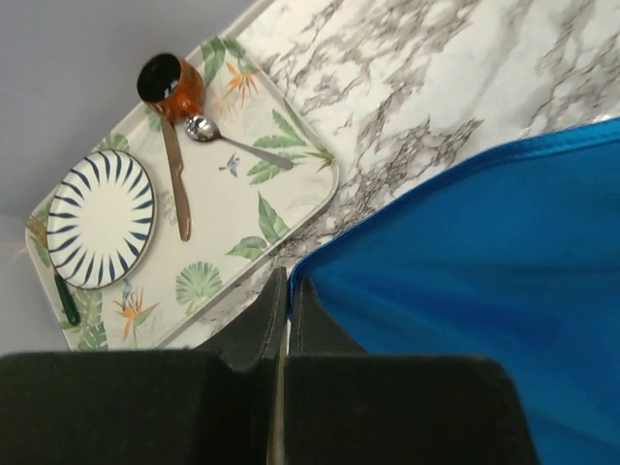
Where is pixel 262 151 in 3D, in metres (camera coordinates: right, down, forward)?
(-0.065, -0.110, 0.488)

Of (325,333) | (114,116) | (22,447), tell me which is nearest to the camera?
(22,447)

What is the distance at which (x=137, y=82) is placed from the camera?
1.779 feet

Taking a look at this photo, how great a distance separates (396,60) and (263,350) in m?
0.461

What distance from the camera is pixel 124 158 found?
547 millimetres

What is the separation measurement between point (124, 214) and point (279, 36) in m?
0.328

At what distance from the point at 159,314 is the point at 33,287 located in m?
0.215

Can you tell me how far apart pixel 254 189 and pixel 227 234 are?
0.068 meters

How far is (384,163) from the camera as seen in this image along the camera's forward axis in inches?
17.41

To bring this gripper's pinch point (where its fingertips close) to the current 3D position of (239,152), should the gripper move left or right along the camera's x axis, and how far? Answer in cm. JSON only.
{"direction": "left", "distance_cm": 8.9}

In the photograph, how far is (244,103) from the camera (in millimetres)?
510

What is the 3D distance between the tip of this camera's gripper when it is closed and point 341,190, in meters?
0.316

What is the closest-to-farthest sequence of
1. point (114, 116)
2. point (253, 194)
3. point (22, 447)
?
point (22, 447) < point (253, 194) < point (114, 116)

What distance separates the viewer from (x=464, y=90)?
1.397ft

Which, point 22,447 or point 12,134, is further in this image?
point 12,134

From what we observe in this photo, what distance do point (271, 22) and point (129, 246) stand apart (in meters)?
0.367

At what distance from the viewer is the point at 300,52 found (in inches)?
19.71

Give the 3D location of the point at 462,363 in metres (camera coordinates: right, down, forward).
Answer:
(0.014, 0.011, 0.034)

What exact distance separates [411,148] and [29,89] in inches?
18.61

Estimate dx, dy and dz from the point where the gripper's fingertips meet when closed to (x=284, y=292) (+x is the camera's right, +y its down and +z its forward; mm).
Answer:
(-2, -2, -30)

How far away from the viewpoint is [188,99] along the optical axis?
1.591 feet

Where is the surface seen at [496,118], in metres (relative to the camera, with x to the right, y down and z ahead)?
(0.200, -0.129, 0.410)

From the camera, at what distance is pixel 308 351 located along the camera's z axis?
0.076 metres

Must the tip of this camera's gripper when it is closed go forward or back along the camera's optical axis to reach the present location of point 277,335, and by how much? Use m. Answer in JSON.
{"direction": "back", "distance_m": 0.063}

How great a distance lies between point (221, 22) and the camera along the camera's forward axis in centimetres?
54.1

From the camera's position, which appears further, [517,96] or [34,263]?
[34,263]

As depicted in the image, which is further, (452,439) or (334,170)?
(334,170)
